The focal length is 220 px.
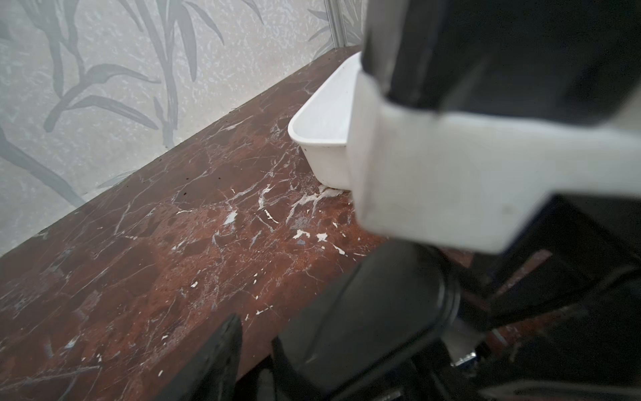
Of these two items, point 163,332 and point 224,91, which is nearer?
point 163,332

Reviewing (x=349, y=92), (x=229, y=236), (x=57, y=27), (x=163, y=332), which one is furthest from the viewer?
(x=57, y=27)

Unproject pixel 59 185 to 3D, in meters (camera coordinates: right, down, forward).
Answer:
(-0.520, -0.026, 0.450)

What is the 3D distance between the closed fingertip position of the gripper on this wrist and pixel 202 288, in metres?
0.156

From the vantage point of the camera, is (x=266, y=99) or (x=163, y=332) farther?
(x=266, y=99)

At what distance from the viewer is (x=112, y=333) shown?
0.202 m

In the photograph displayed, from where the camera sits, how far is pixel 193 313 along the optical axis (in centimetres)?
19.0

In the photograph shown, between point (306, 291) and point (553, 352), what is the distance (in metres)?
0.134

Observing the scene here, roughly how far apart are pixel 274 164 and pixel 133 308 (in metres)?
0.213

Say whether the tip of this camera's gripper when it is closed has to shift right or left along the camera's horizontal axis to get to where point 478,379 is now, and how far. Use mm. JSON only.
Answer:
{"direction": "right", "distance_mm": 62}

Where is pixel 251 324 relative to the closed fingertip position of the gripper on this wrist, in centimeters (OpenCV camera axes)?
(-4.9, 3.6, 7.3)

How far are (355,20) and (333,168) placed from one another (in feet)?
2.265

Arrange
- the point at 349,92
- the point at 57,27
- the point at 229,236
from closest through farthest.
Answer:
the point at 229,236 → the point at 349,92 → the point at 57,27

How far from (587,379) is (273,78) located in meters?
0.745

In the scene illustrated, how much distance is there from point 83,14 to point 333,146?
56.4 centimetres

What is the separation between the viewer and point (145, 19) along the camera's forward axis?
0.461 meters

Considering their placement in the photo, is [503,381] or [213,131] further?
[213,131]

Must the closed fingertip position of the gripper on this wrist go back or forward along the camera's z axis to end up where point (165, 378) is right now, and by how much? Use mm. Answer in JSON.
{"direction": "forward", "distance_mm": 65}

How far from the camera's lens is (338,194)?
236 millimetres

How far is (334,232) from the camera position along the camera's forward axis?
0.203 metres

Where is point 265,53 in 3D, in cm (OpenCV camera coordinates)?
(-15.3, -38.3, 63.1)

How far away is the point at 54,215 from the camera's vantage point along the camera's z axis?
0.456 meters

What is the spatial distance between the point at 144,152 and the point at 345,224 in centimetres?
54.7

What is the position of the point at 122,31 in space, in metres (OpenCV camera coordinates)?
(-0.390, -0.311, 0.445)

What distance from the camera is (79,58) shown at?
0.420 metres

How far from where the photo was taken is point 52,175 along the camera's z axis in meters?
0.440

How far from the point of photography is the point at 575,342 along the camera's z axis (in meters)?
0.061
